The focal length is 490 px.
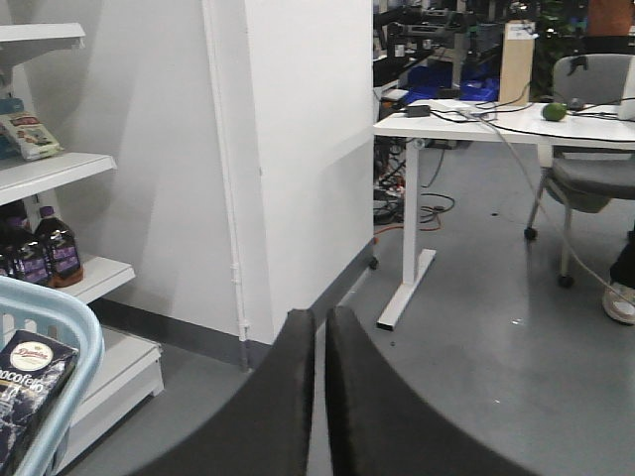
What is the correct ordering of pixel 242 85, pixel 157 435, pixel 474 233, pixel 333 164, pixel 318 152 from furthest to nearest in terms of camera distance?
1. pixel 474 233
2. pixel 333 164
3. pixel 318 152
4. pixel 157 435
5. pixel 242 85

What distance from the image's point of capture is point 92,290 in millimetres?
1277

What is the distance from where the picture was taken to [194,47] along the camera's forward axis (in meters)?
1.276

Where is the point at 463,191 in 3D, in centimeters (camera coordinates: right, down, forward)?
(98.6, -19.4, 325.4)

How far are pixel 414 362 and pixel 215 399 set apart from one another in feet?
2.131

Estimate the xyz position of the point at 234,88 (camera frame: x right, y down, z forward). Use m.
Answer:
(-0.207, -0.344, 1.279)

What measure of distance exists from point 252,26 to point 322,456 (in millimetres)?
1113

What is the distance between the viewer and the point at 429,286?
2109 mm

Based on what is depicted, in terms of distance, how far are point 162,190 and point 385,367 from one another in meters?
1.510

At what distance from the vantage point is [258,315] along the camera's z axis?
1539 millimetres

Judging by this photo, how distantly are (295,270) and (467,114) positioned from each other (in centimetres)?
79.4

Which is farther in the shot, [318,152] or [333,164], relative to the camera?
[333,164]

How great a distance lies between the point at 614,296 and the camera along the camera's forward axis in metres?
1.950

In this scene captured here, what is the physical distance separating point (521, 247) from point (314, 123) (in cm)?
140.0

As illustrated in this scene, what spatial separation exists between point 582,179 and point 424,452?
2.157 m

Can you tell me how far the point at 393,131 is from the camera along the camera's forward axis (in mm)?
1588

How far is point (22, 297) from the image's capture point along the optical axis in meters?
0.372

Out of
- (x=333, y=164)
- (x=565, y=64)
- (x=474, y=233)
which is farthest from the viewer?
(x=474, y=233)

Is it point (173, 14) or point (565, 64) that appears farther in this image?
point (565, 64)

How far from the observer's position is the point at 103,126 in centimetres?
151.0

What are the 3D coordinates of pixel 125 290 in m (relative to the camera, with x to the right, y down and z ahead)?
(-0.675, 0.247, 1.767)

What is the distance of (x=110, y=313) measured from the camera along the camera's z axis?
1841 millimetres

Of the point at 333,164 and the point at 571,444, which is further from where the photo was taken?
the point at 333,164
